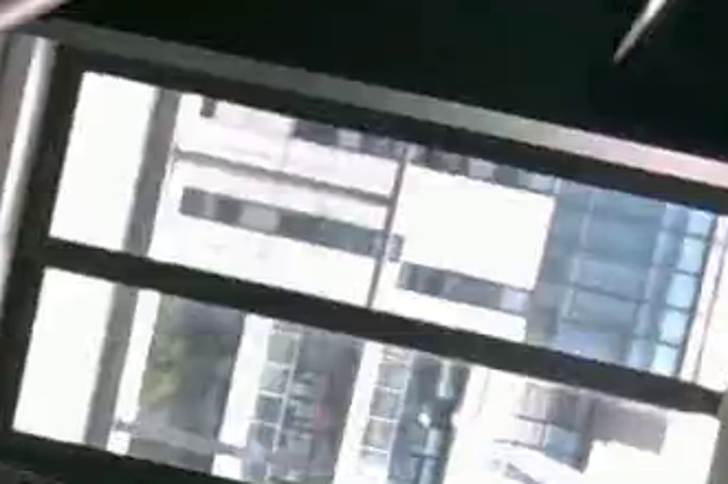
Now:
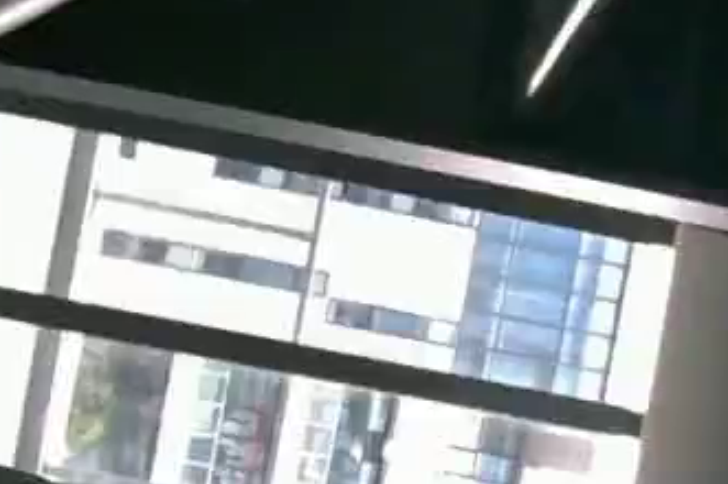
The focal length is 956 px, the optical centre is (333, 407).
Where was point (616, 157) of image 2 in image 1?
[708, 129]
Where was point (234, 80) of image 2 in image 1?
[314, 43]
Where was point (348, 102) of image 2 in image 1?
[430, 67]
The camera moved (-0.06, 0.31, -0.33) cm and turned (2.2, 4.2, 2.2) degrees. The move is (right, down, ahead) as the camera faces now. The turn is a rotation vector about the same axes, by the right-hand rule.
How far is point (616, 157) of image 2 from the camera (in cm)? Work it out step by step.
Same point in image 1: (708, 129)
Lens distortion: small
Without the rotation = (708, 129) rotated by (-2.2, -4.2, -2.2) degrees = (616, 162)
Shift in y = 162 - 157 = 5 px, too small to triangulate
Depth ~ 46.3 cm
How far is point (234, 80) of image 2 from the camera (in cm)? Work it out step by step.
Same point in image 1: (314, 43)
Lens distortion: small
Without the rotation = (314, 43) rotated by (-2.2, -4.2, -2.2) degrees = (231, 85)
Shift in y = 85 - 80 = 5 px, too small to triangulate
Depth ~ 44.2 cm
